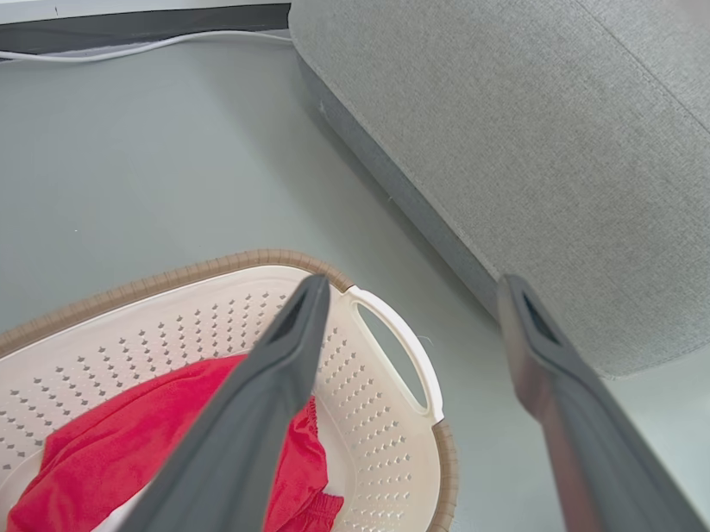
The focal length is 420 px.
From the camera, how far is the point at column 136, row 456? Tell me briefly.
0.280 m or so.
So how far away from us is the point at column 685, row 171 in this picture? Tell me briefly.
The point at column 685, row 171 sits about 0.246 m away.
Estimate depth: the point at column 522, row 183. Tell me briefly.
Somewhere near 0.318 m.
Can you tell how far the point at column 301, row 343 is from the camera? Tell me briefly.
Around 0.090 m.
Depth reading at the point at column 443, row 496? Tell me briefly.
The depth is 0.240 m.
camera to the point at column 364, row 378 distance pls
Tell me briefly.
The depth is 0.306 m.
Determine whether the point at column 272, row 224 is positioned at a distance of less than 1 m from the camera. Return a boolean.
True
